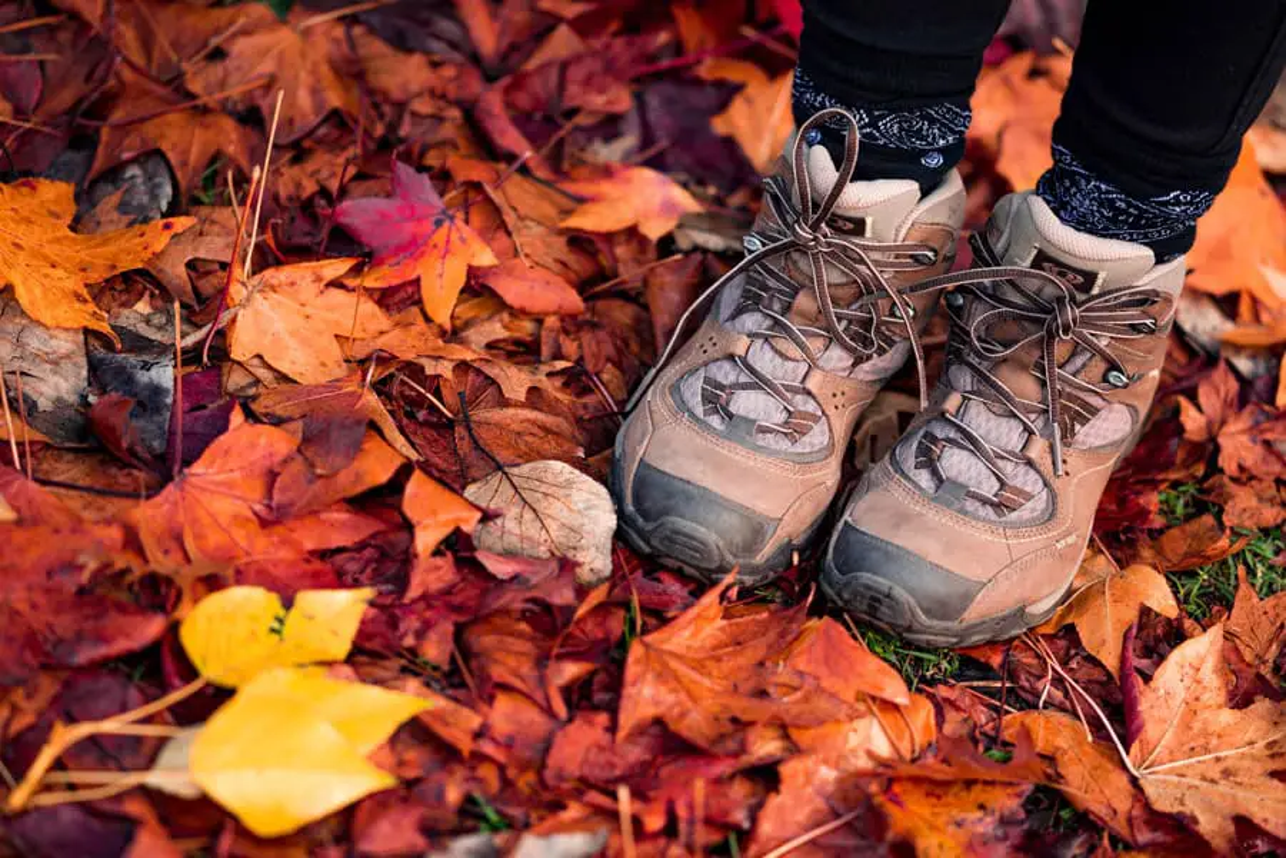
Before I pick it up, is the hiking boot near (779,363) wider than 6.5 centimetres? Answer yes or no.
yes

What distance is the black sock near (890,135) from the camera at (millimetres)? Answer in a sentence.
In camera coordinates, the black sock near (890,135) has a depth of 758 millimetres.

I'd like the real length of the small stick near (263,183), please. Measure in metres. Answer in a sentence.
Tip to tip, the small stick near (263,183) measures about 0.105 metres.

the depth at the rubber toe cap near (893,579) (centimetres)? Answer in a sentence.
The range from the camera to the rubber toe cap near (893,579) is 75.1 centimetres.

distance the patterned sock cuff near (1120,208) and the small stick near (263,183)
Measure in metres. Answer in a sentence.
The segment joining the patterned sock cuff near (1120,208) and the small stick near (263,183) has a length of 0.453 metres.

